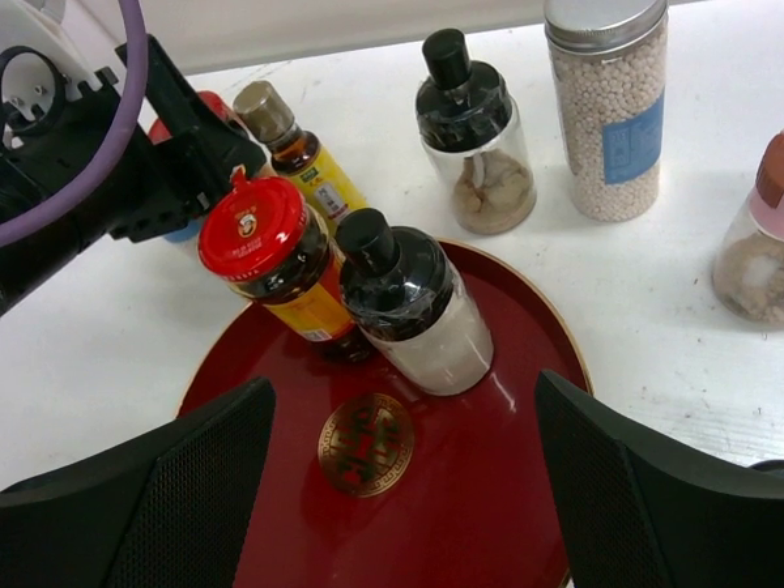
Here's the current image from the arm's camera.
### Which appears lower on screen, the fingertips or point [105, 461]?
point [105, 461]

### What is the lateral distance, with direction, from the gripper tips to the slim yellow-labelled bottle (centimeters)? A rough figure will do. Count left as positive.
7

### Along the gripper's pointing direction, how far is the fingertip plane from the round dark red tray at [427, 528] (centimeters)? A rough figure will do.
2

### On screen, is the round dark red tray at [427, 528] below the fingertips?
yep

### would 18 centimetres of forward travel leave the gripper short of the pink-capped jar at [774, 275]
nope

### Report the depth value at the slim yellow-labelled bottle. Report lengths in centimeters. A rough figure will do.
34

